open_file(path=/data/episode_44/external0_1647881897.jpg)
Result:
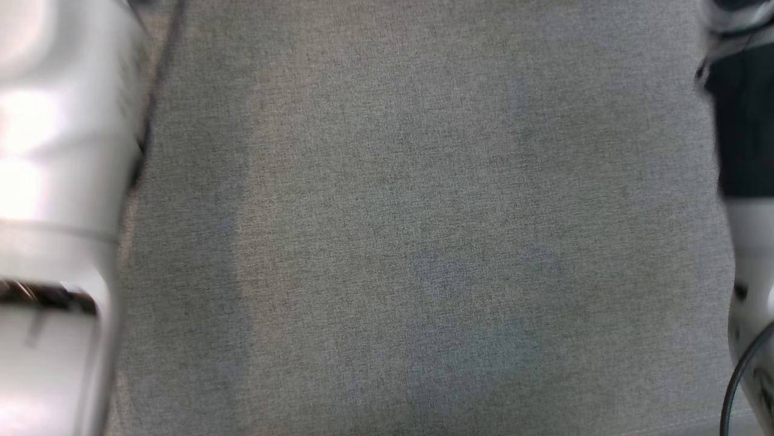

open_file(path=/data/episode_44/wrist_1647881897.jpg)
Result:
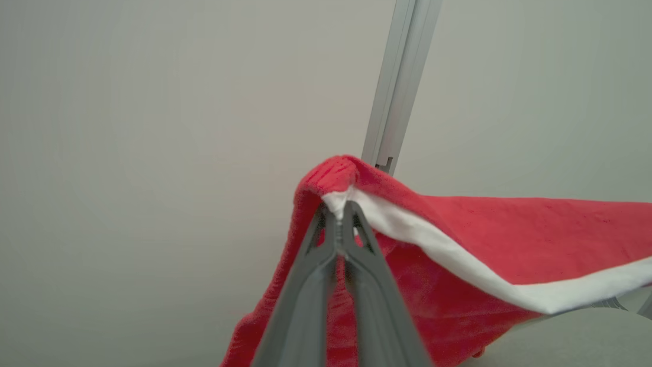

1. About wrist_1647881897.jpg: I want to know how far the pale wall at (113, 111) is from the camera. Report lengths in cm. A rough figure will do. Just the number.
19
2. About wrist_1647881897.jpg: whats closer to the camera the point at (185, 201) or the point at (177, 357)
point at (185, 201)
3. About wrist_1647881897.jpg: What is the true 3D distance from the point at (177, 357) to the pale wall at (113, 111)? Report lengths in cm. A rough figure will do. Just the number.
22
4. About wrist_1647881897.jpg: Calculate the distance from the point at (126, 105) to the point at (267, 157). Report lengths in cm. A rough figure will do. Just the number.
10
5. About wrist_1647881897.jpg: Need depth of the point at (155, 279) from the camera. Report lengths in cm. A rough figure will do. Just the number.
24
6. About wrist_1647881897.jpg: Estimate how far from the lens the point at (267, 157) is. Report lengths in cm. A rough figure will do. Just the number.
25
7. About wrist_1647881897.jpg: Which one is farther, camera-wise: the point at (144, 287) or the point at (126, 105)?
point at (144, 287)
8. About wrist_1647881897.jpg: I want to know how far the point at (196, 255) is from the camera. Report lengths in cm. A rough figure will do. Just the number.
25
